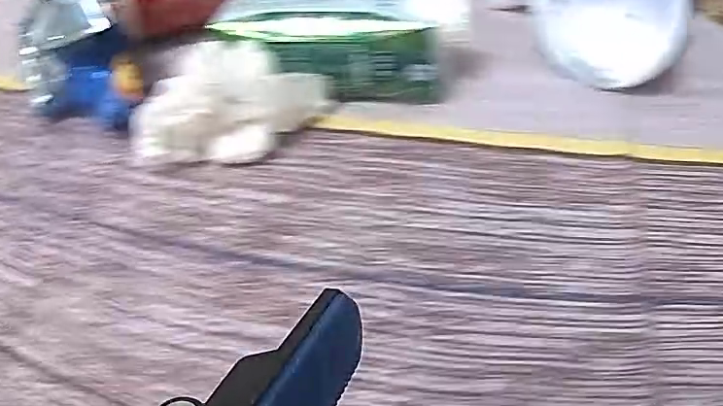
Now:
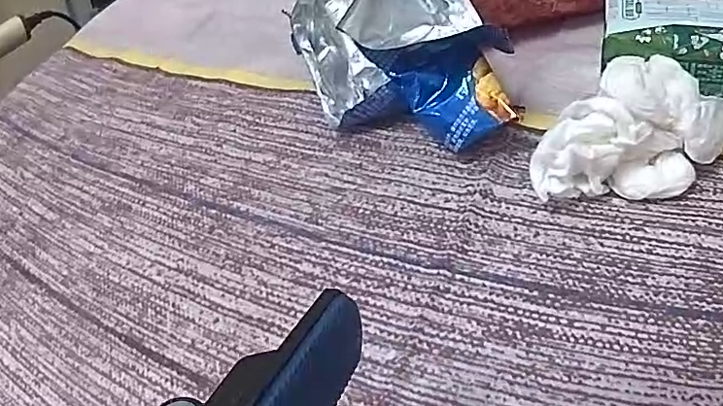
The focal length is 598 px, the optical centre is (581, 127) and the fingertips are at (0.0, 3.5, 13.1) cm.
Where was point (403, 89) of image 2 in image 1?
[78, 82]
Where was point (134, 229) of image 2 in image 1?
out of view
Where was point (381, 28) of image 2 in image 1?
[54, 32]
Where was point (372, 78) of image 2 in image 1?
[62, 74]
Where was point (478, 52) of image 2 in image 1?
[123, 48]
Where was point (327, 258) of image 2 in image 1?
[13, 216]
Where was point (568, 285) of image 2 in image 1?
[153, 232]
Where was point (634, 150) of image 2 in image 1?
[215, 121]
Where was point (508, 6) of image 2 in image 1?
[179, 8]
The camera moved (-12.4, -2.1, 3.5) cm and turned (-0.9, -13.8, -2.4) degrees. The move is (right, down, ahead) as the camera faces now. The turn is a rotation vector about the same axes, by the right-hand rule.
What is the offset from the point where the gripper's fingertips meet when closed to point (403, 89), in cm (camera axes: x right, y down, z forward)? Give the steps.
Match in image 1: (78, 82)
Lens distortion: too large to triangulate
Estimated depth ~ 24.7 cm
Right of the camera ~ -7.6 cm
Down from the camera ~ -1.6 cm
From the fingertips = (right, down, depth) - fingertips = (-7.6, -1.6, 24.7) - (0.0, 3.5, 13.1) = (-7.6, -5.1, 11.6) cm
Between the fingers? no
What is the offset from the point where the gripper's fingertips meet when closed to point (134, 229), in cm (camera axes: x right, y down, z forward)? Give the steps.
Match in image 1: out of view, so can't triangulate
Estimated depth ~ 21.0 cm
Right of the camera ~ -20.1 cm
Down from the camera ~ 4.6 cm
From the fingertips = (right, down, depth) - fingertips = (-20.1, 4.6, 21.0) - (0.0, 3.5, 13.1) = (-20.1, 1.1, 7.9) cm
Between the fingers? no
